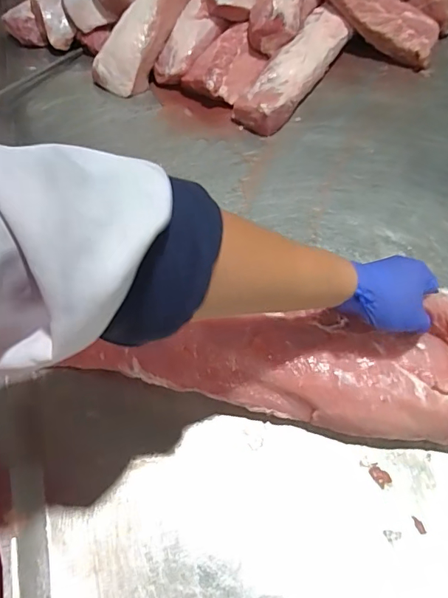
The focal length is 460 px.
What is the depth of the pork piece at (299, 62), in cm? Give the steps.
Opposite edges: (339, 15), (246, 128)
True size ≈ 27.9 cm
Apparent size = √((339 - 246)² + (128 - 15)²) = 146 px
Distance from the camera = focal length · true size / apparent size = 460 · 27.9 / 146 = 87.9 cm
